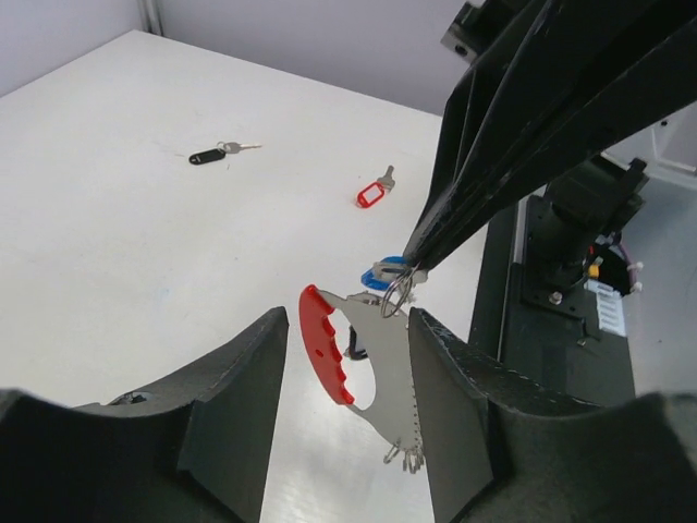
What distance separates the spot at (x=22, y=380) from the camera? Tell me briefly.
349 millimeters from the camera.

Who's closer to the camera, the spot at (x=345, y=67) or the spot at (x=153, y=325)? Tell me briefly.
Should be the spot at (x=153, y=325).

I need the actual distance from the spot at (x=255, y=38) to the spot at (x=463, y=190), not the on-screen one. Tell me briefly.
It's about 767 millimeters.

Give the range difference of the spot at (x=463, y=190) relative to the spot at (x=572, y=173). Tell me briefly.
That's about -275 millimeters.

